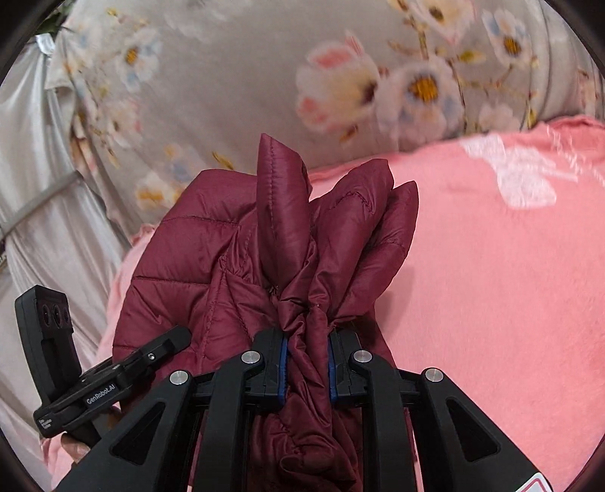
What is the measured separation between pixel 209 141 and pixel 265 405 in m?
0.544

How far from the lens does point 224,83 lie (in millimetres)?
352

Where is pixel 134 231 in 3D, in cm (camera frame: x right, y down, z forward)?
(-55.7, -7.6, 62.2)

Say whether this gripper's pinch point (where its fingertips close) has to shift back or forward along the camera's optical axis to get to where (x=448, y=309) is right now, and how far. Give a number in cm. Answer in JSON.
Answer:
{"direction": "forward", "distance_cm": 5.9}

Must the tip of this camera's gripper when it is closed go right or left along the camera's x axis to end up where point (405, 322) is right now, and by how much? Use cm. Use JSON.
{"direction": "right", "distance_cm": 9.6}

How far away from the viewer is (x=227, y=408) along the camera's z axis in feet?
0.163

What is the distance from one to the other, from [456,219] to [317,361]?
28.9 centimetres

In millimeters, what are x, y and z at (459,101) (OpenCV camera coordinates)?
(340, -336, 345)

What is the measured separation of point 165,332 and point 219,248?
2.76 inches

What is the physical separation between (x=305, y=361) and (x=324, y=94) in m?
0.440

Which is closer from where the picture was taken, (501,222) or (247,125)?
(501,222)

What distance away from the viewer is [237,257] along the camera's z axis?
128 mm

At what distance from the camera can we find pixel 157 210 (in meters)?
0.614

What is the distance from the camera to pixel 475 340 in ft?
0.492

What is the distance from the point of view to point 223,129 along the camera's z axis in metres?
0.435

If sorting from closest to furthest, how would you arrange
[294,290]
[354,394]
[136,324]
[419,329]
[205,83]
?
[354,394], [294,290], [136,324], [419,329], [205,83]

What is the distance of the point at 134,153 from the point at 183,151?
0.174 metres

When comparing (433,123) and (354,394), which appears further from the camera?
(433,123)

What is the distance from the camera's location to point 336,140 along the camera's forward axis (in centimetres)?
44.3

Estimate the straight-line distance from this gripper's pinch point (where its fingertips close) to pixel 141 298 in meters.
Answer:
0.128

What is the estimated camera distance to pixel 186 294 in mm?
136

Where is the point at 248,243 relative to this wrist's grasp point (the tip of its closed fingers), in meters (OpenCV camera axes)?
(-0.033, -0.043, 0.001)

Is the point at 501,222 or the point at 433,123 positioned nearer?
the point at 501,222

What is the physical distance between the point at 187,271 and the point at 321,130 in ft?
1.317

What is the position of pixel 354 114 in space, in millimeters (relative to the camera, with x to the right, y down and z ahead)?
(98, -271, 390)

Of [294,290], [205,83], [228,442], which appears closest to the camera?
[228,442]

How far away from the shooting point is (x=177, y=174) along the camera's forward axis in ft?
1.772
